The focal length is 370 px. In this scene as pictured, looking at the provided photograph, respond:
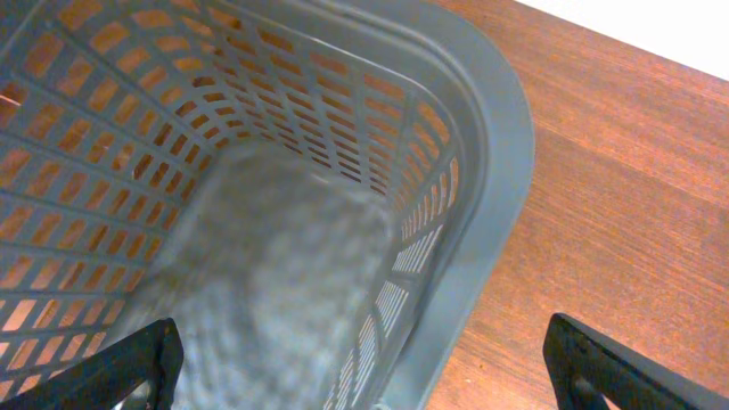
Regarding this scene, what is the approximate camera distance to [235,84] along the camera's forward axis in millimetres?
315

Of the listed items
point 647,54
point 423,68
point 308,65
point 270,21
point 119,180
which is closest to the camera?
point 423,68

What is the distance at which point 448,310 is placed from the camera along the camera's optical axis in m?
0.132

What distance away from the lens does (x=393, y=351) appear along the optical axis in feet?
0.452

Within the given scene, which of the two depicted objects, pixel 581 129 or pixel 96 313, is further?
pixel 581 129

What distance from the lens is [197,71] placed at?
307 mm

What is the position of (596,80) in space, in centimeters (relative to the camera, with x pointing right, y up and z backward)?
(28.0, 15.3, -44.6)

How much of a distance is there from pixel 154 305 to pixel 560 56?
55.9 cm

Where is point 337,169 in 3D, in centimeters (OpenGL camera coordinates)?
(-3.1, 4.0, -39.9)

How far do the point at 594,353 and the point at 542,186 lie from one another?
387 millimetres

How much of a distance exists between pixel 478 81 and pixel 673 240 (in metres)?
0.393

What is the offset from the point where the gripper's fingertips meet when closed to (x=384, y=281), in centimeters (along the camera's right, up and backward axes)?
(1.9, -4.3, -28.0)

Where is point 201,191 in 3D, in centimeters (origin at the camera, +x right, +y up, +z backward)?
(-18.7, 1.6, -41.7)

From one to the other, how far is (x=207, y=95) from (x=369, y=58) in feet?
0.758

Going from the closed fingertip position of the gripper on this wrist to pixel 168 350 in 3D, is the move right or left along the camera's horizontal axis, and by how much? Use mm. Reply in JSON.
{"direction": "left", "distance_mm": 49}

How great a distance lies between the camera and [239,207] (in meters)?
0.415

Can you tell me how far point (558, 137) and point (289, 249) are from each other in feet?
1.107

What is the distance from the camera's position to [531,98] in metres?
0.448

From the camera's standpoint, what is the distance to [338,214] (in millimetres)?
405

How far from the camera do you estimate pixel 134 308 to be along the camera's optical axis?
0.396 metres

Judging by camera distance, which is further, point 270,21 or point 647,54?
point 647,54

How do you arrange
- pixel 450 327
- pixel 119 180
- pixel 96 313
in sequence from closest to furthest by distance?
pixel 450 327, pixel 119 180, pixel 96 313

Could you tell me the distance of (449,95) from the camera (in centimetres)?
15.9

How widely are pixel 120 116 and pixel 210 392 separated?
10.94 inches

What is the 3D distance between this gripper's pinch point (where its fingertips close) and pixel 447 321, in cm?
4.7

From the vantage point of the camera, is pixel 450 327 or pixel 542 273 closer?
pixel 450 327

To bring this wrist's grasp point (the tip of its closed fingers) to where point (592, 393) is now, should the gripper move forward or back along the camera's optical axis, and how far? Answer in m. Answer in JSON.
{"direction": "back", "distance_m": 0.020}
